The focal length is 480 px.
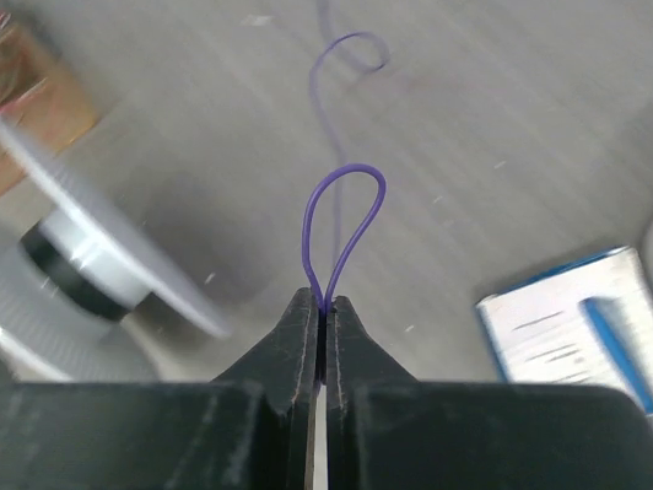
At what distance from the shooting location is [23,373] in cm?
42.7

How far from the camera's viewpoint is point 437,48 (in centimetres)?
41.5

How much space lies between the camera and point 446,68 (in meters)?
0.41

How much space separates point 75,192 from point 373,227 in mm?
225

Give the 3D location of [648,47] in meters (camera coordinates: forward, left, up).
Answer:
(0.390, -0.266, 0.163)

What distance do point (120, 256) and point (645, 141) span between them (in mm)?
396

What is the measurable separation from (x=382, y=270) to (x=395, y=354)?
0.07 metres

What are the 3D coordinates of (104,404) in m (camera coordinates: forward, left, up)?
(0.034, 0.016, -0.011)

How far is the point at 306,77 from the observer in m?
0.43

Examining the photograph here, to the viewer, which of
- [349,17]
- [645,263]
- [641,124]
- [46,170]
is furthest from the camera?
[349,17]

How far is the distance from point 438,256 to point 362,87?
0.16 metres

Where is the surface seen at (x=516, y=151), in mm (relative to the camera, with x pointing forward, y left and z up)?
(393, -156, 77)

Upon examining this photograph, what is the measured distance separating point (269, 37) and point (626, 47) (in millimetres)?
306

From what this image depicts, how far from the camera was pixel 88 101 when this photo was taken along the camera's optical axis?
0.46 metres

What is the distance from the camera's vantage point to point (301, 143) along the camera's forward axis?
42.0 cm

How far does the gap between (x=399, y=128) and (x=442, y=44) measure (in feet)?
0.28

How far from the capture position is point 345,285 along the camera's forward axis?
0.40 m

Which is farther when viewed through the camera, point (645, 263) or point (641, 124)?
point (641, 124)

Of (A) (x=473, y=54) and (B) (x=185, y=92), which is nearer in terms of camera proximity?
(A) (x=473, y=54)

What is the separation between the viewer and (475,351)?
37.5 centimetres

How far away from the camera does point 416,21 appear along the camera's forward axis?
1.383ft

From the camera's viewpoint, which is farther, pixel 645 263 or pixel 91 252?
pixel 645 263

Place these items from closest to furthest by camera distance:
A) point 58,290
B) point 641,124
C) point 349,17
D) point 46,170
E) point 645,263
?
point 46,170 < point 58,290 < point 645,263 < point 641,124 < point 349,17
